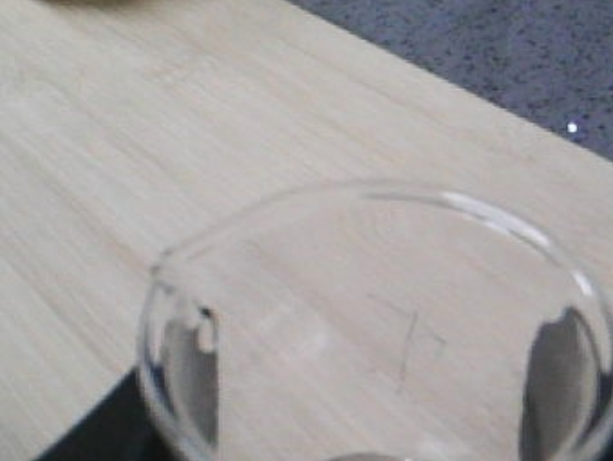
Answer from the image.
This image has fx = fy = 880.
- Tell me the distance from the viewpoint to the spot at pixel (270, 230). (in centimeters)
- The depth is 10.8 centimeters.
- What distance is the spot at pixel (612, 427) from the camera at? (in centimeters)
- The spot at pixel (612, 427) sits about 8.7 centimeters away.
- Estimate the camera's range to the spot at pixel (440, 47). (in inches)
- Estimated at 11.2 inches.
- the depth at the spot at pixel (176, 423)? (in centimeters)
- 9.1 centimeters, roughly.
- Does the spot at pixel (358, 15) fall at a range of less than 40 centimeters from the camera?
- yes
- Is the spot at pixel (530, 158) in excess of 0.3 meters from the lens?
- no
